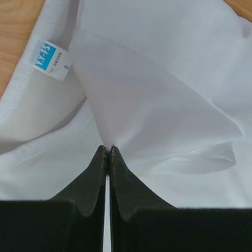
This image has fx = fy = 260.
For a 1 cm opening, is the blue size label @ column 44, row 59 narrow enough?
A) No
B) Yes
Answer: A
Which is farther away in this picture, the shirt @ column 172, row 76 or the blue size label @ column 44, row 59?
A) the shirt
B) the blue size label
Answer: A
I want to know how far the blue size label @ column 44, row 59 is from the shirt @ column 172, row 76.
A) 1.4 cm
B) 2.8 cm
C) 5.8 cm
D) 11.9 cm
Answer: D
